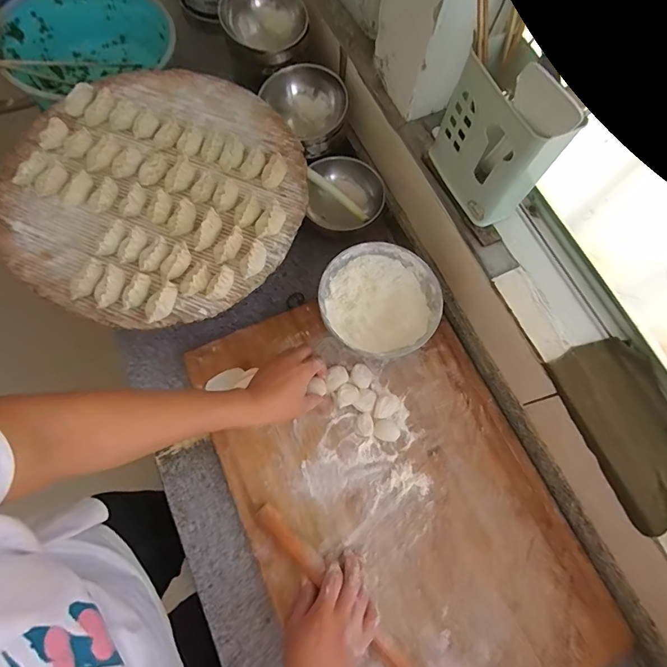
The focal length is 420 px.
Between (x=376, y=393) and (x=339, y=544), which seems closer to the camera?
(x=339, y=544)

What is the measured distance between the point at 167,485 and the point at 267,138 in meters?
0.521

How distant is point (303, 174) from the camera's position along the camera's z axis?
618mm

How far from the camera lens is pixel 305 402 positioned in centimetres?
55.5

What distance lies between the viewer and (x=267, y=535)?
0.544 metres

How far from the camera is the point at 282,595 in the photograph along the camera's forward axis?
1.728 feet

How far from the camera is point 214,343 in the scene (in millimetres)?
629

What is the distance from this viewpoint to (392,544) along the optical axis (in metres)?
0.551

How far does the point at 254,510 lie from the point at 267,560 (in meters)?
0.065

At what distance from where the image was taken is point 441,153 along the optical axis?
566 millimetres

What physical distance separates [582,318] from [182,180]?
56.2cm

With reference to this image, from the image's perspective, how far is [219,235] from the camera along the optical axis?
22.84 inches

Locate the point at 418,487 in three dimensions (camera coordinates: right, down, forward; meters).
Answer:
(0.116, 0.210, 0.575)

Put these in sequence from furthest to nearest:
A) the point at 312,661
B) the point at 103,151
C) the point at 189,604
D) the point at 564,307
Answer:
the point at 189,604 > the point at 103,151 > the point at 564,307 > the point at 312,661

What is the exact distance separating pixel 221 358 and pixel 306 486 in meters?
0.221

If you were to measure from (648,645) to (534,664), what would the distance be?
0.479 feet

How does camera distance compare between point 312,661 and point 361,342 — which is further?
point 361,342

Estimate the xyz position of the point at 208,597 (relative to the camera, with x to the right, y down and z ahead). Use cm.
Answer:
(-16.0, 33.7, 54.0)

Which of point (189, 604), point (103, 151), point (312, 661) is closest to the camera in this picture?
point (312, 661)

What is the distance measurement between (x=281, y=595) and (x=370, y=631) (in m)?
0.117

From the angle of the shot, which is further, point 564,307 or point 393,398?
point 393,398

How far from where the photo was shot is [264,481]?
1.858 feet

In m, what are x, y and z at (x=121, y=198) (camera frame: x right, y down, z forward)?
(-0.294, -0.188, 0.586)
